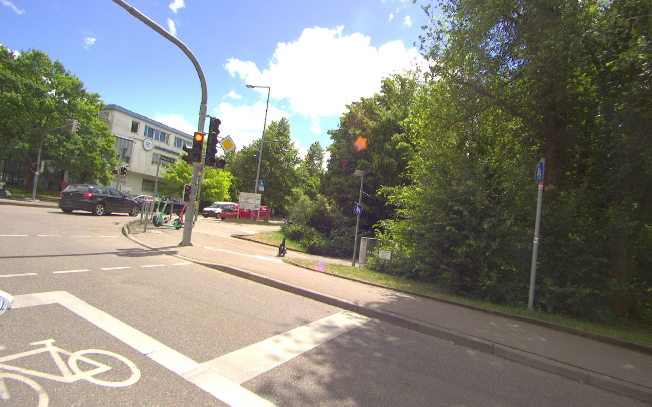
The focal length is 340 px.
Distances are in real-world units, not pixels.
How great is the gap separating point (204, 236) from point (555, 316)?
11.1 metres

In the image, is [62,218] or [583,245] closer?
[583,245]

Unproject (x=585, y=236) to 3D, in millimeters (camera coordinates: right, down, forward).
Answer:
(5471, 488, 7101)

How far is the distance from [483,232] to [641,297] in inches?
181

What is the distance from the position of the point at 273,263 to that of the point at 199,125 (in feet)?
14.3

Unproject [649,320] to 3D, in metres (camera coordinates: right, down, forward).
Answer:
(7.31, 2.35, 7.60)

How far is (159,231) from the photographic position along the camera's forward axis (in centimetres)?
1204

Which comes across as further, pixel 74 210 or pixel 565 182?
pixel 74 210

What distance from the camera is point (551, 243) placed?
7.05 meters

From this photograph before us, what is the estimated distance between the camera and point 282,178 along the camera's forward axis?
26.2m

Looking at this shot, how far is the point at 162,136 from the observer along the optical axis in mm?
45567

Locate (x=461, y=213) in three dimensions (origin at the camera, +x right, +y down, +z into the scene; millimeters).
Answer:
(3434, 18, 8585)

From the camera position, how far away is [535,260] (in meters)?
6.33

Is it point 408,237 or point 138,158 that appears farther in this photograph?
point 138,158

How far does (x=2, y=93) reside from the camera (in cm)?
3066

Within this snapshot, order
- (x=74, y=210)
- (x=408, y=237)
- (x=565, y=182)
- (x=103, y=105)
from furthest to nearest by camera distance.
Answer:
(x=103, y=105), (x=74, y=210), (x=408, y=237), (x=565, y=182)

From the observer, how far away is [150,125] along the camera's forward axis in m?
42.0

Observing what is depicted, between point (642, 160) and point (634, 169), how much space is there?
316 millimetres

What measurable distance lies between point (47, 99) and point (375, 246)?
3084 centimetres

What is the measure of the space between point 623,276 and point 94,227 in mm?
15568

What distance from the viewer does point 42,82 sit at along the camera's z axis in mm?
29522

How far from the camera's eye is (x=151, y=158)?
42628mm

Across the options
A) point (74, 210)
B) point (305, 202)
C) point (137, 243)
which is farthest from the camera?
point (305, 202)
